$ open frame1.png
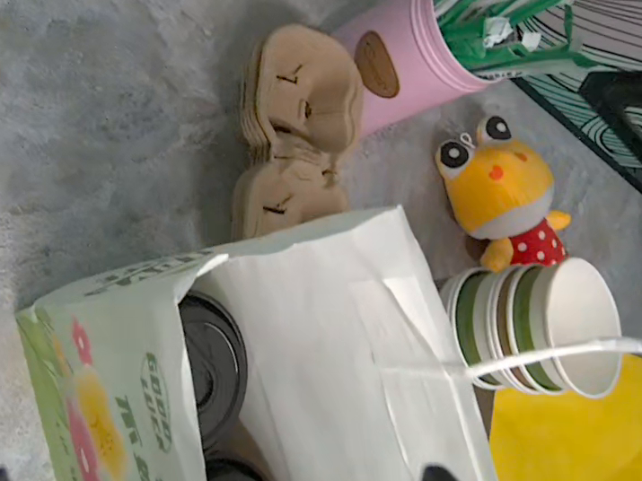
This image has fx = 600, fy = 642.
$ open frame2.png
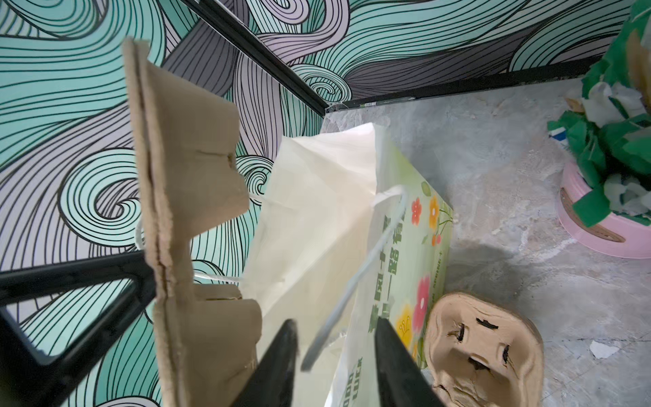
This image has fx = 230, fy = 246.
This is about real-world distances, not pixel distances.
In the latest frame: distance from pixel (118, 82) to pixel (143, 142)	44.7 cm.
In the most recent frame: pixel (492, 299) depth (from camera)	30.4 cm.
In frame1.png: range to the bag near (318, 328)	32.9 cm.
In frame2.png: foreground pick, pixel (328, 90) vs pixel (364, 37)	Pixel (364, 37).
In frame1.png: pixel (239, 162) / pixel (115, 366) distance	30.4 cm.
